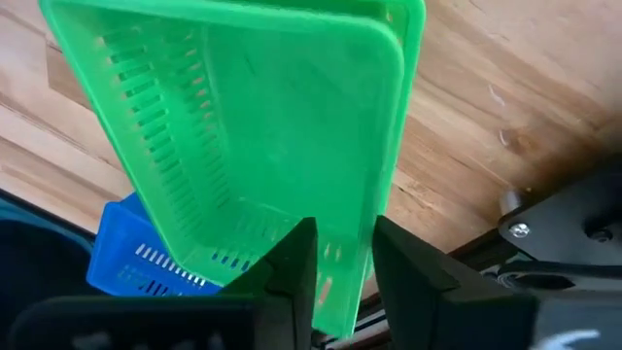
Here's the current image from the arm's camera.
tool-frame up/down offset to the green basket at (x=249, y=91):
up 40 mm
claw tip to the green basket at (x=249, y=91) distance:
93 mm
